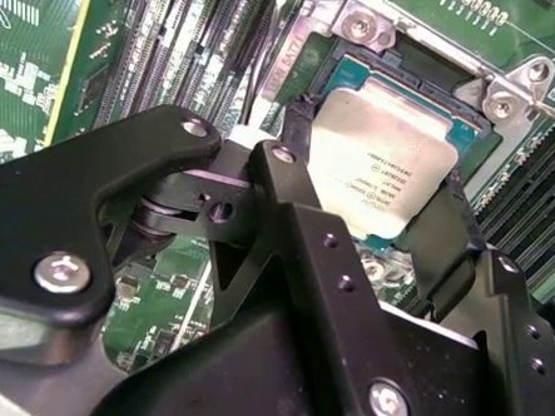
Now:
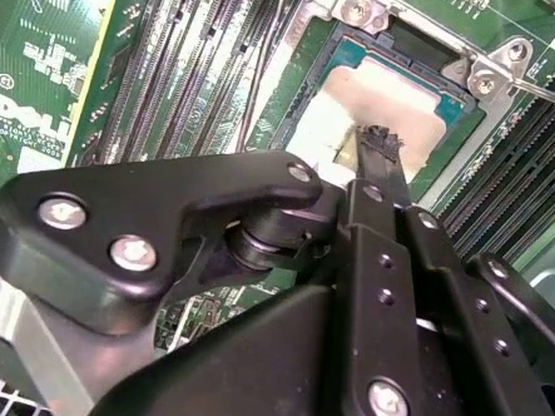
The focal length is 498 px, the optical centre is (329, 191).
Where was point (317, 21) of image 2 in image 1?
[316, 38]
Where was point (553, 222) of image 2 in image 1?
out of view
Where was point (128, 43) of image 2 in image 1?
[105, 63]
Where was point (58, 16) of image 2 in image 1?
[28, 32]
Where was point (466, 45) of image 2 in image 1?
[482, 65]
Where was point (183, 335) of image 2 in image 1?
hidden
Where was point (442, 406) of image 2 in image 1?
on the gripper
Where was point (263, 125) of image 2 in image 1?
hidden
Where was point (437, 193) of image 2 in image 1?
hidden
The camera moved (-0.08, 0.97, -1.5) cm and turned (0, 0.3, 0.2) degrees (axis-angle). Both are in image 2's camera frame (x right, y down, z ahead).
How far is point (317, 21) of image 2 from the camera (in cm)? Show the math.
Match in image 1: (316, 38)
Lens distortion: small
Corrected for the turn = (316, 38) rotated by (0, -0.3, -0.2) degrees = (313, 38)
Disparity in y = 38 - 21 = 17 px
Pixels from centre = 38 - 191 = -153 px
Depth = (focal length · move down - pixels from centre · move ahead) / disparity = (498 · 0.97 - (-153) · (-1.5)) / 17 = (483.06 - 229.5) / 17 = 253.56 / 17 = 14.9 cm
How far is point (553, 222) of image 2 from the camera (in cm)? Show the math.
Match in image 1: out of view, so can't triangulate
Depth ≈ 18.8 cm
